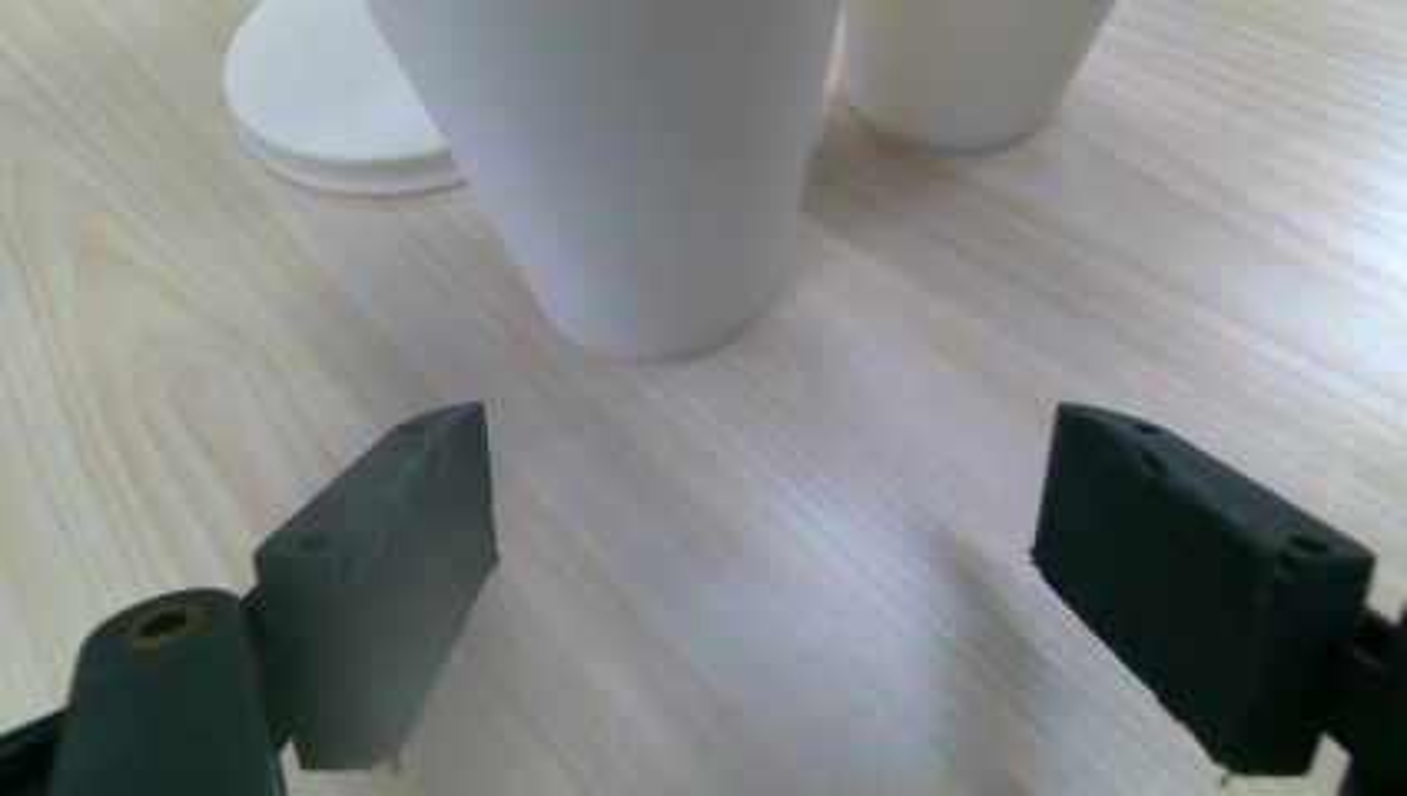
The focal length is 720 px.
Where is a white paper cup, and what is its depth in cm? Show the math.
Position in the image: (960, 67)
Endpoints: (844, 76), (1073, 76)
Span in pixels = 1073 − 844 = 229 px
Actual span ≈ 5.0 cm
Depth = focal length × actual span ÷ span in pixels = 720 × 5.0 ÷ 229 = 15.7 cm
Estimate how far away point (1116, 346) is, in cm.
14.1
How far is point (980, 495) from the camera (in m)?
0.13
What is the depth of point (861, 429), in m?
0.13
